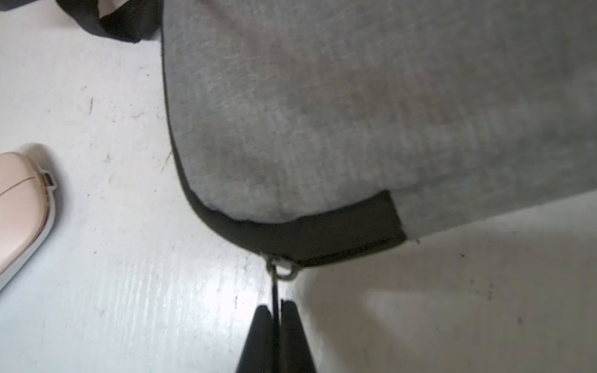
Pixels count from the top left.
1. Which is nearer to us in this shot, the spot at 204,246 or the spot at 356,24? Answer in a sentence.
Between the spot at 204,246 and the spot at 356,24, the lens is nearest to the spot at 356,24.
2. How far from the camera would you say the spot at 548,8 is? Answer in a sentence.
Along the camera's viewing axis, the spot at 548,8 is 82mm out.
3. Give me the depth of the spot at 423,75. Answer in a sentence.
The camera sees the spot at 423,75 at a depth of 88mm.
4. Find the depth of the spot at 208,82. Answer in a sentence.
Seen from the camera, the spot at 208,82 lies at a depth of 104mm.
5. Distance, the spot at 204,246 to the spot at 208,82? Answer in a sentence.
From the spot at 204,246 to the spot at 208,82 it is 71mm.
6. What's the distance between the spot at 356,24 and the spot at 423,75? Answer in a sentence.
A string stretched from the spot at 356,24 to the spot at 423,75 would measure 25mm.
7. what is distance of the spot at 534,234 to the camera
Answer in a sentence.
The spot at 534,234 has a depth from the camera of 106mm.
